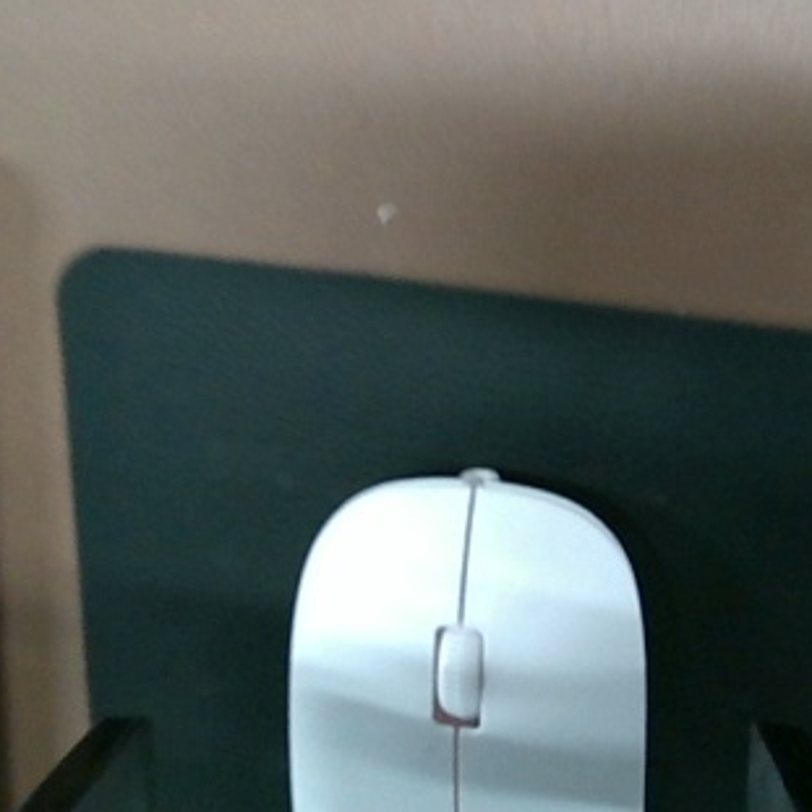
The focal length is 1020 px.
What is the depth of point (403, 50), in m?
0.15
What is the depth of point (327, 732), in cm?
16.5
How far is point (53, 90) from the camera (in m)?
0.16
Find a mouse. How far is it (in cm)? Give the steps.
Position in the image: (466, 638)
Edges: (291, 723), (646, 723)
Size in pixels = 646 - 291 = 355 px
Actual size ≈ 5.8 cm
Distance from the camera = focal length * actual size / size in pixels = 1020 * 5.8 / 355 = 16.7 cm
